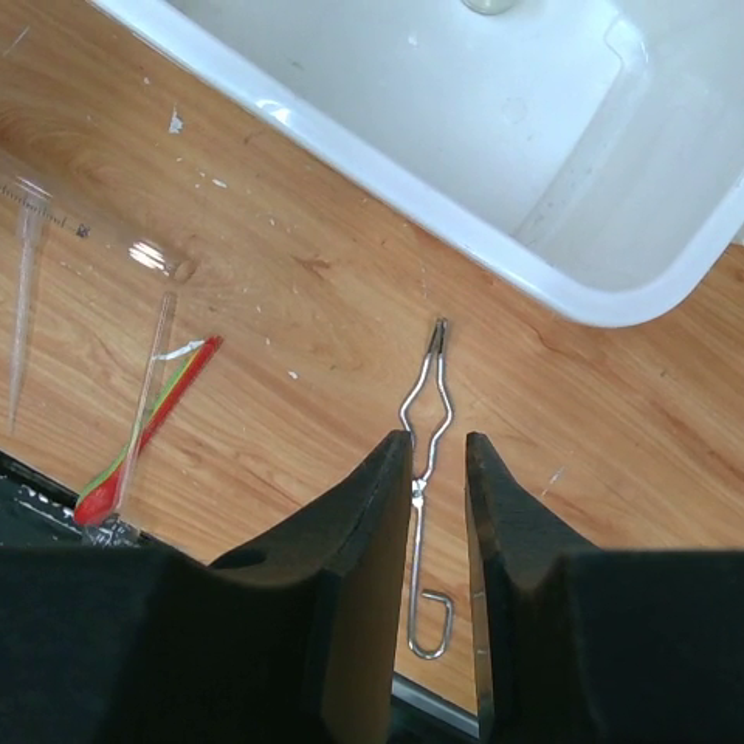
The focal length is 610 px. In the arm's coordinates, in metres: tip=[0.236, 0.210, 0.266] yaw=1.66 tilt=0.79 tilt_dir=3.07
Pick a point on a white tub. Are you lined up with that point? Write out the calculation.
White tub: pixel (589, 146)
Where the gripper would land if lowered straight down: (392, 364)
Gap right in the image ~ 0.130 m
Gap up in the image ~ 0.143 m
Image right, in the arm's axes = (cos(yaw), sin(yaw)) = (cos(1.66), sin(1.66)) = (-0.089, 0.996)
Image up, in the arm's axes = (-sin(yaw), cos(yaw)) = (-0.996, -0.089)
Move = gap right * image right + gap up * image up = 0.130 * (-0.089, 0.996) + 0.143 * (-0.996, -0.089) = (-0.154, 0.117) m
Goal = tip + move = (0.236, 0.210) + (-0.154, 0.117) = (0.082, 0.327) m
Distance to move = sqrt((-0.154)**2 + 0.117**2) = 0.193 m
Lined up (within 0.02 m)? 0.193 >= 0.02, so no
